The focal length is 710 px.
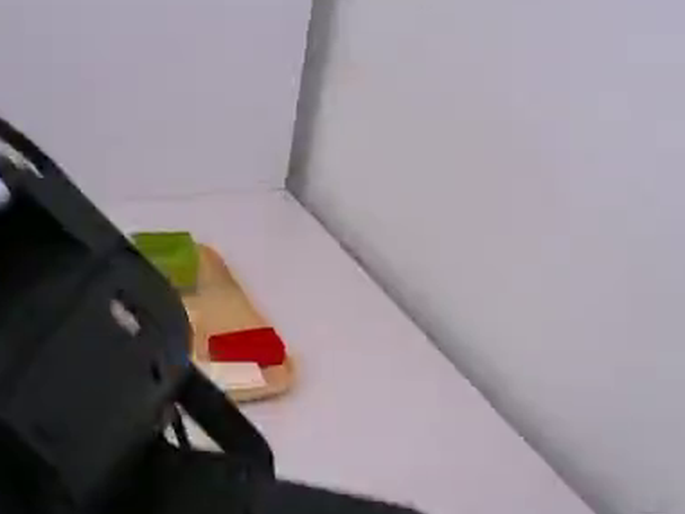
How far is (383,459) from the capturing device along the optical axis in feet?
1.903

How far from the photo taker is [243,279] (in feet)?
2.566

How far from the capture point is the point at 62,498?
0.410 ft

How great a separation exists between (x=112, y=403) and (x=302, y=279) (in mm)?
665

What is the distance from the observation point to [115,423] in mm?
139

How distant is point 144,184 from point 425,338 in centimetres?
41.4

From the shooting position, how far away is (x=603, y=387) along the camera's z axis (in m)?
0.591

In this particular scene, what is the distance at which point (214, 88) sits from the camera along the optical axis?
0.884 m

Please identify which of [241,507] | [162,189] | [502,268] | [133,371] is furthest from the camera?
[162,189]

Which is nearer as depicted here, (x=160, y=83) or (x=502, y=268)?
(x=502, y=268)

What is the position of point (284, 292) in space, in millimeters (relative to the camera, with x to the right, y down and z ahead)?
(-64, 39, 776)

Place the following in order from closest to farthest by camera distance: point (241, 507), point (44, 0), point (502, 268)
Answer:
point (241, 507)
point (502, 268)
point (44, 0)

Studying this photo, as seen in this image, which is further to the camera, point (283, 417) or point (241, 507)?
point (283, 417)

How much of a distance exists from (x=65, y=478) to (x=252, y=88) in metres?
0.829

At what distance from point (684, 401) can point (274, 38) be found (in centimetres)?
62.1

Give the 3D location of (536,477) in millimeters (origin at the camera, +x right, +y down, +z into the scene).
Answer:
(163, 186, 597)

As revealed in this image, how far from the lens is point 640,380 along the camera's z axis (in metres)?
0.559

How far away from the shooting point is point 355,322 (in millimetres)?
748

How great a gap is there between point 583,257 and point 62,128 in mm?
588

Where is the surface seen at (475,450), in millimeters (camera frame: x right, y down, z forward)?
(114, 168, 611)

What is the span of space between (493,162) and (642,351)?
223 millimetres

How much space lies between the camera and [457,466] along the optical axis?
1.933 feet
